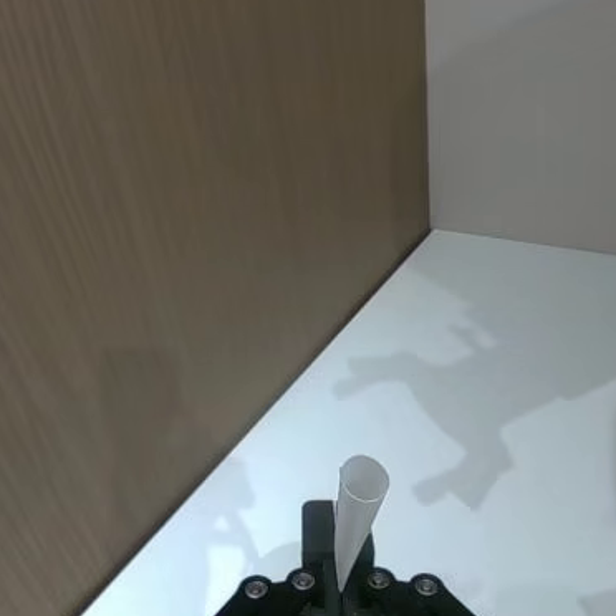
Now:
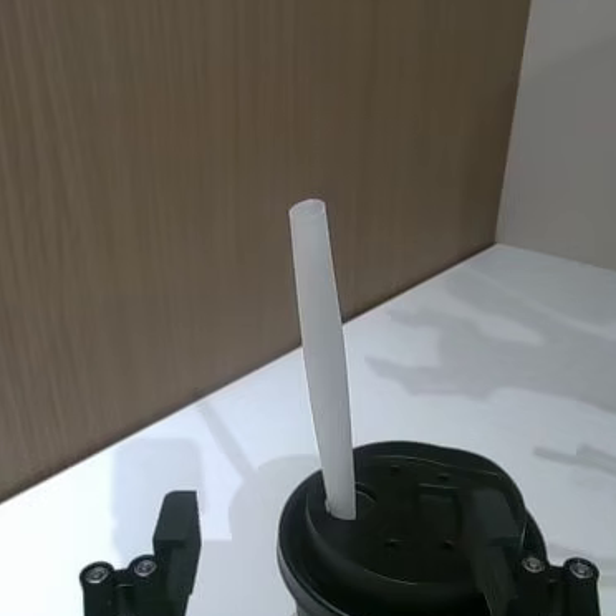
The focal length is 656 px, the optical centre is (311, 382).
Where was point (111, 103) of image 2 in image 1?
[57, 309]
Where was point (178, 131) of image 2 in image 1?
[120, 299]
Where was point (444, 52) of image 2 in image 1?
[350, 93]
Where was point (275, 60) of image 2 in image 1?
[193, 192]
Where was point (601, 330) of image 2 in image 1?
[542, 324]
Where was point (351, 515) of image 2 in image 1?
out of view
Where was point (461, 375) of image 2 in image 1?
[420, 410]
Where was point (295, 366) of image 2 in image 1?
[270, 433]
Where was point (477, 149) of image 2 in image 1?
[400, 158]
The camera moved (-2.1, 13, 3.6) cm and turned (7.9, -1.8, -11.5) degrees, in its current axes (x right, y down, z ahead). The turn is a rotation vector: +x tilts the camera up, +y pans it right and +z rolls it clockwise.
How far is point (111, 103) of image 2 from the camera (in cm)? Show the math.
In image 1: (57, 309)
Lens distortion: small
Without the rotation = (57, 309) rotated by (-7.9, 1.8, 11.5) degrees = (93, 353)
Parallax in y = 353 - 103 = 250 px
Pixels from centre = 353 - 382 = -29 px
Depth = (focal length * move down - pixels from centre * move ahead) / parallax = (656 * 13 - (-29) * 3.6) / 250 = (8528 - (-104.4)) / 250 = 8632.4 / 250 = 34.5 cm
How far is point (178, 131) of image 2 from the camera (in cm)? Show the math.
In image 1: (120, 299)
Lens distortion: small
Without the rotation = (120, 299) rotated by (-7.9, 1.8, 11.5) degrees = (155, 356)
Parallax in y = 356 - 131 = 225 px
Pixels from centre = 356 - 382 = -26 px
Depth = (focal length * move down - pixels from centre * move ahead) / parallax = (656 * 13 - (-26) * 3.6) / 225 = (8528 - (-93.6)) / 225 = 8621.6 / 225 = 38.3 cm
